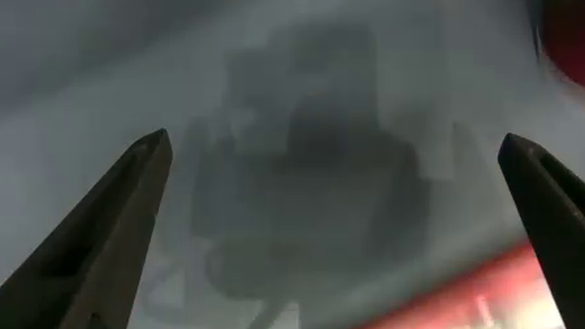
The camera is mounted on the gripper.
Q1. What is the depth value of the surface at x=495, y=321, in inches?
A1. Looks like 5.9 in.

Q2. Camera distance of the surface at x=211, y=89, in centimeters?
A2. Maybe 17.5 cm.

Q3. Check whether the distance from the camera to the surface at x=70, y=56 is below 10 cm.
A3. No

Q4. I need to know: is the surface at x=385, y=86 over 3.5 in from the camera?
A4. Yes

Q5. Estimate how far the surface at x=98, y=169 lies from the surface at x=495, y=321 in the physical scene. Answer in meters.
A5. Approximately 0.163 m.

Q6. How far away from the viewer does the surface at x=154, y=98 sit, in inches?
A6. Its depth is about 7.0 in.

